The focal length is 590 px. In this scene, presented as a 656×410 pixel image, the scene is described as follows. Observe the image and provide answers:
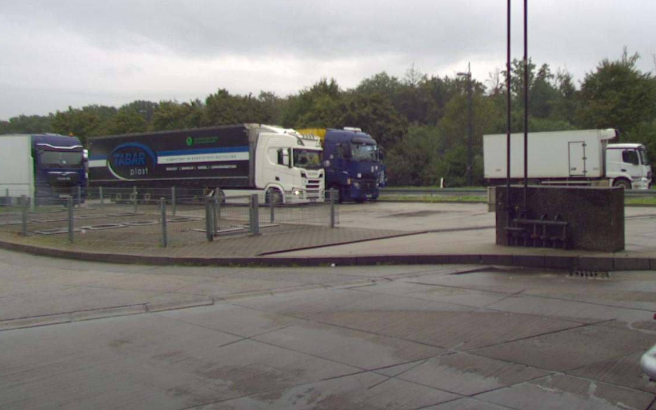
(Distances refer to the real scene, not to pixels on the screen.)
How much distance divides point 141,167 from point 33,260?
23667 millimetres

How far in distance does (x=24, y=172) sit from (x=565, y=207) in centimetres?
2131

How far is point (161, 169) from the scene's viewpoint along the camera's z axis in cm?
3335

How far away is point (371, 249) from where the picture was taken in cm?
1044

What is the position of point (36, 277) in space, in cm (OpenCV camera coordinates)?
(-443, 107, 947)

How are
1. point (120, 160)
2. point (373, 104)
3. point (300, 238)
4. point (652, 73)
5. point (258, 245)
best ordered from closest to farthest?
point (258, 245) < point (300, 238) < point (120, 160) < point (652, 73) < point (373, 104)

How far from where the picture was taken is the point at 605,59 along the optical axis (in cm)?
4263

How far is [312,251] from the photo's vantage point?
10422mm

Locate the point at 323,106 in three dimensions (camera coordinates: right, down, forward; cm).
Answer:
(-38, -885, 5388)

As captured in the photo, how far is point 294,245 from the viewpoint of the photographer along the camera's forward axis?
455 inches

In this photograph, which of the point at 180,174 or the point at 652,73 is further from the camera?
the point at 652,73

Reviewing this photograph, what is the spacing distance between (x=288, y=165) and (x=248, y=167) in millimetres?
2502

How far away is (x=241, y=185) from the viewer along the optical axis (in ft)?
99.6

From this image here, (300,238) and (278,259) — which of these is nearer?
(278,259)

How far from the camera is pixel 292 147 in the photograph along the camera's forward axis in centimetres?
2833

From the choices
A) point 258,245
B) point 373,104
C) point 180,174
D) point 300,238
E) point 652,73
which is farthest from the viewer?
point 373,104

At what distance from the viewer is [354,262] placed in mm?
9565

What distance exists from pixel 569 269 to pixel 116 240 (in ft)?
28.5

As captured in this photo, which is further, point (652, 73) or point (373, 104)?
point (373, 104)

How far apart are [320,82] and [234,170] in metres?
28.2

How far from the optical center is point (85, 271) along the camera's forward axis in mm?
10151

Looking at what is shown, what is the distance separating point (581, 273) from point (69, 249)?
955 cm

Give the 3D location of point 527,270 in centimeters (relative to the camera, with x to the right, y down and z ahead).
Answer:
(316, 102, 913)
